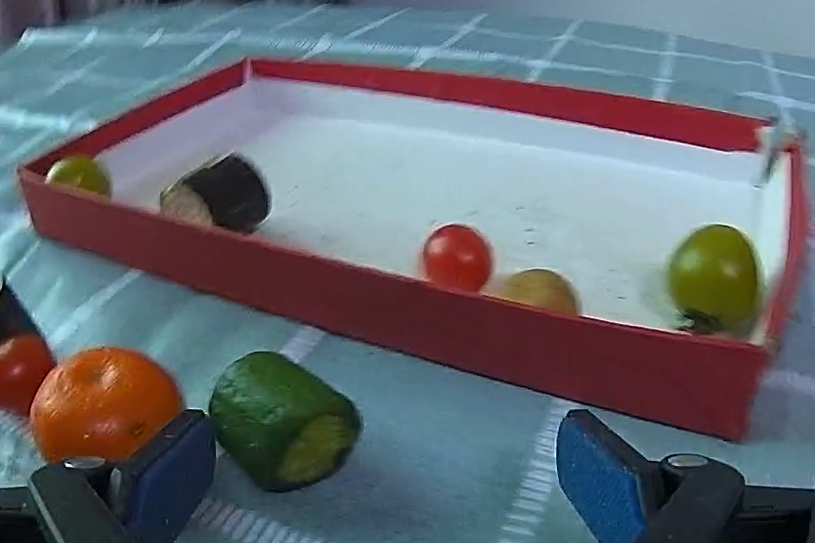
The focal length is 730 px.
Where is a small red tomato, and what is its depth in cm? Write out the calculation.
Location: (456, 256)
Edges: (422, 258), (492, 258)
Size in the image = 492 - 422 = 70 px
Physical size ≈ 2.5 cm
Depth = focal length · physical size / size in the image = 730 · 2.5 / 70 = 26.1 cm
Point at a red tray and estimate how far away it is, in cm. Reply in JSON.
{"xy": [505, 133], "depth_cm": 38.2}
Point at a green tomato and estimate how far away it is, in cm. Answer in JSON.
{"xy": [712, 273], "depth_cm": 22.7}
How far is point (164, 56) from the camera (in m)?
0.596
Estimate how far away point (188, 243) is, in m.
0.262
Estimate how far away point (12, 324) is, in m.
0.227
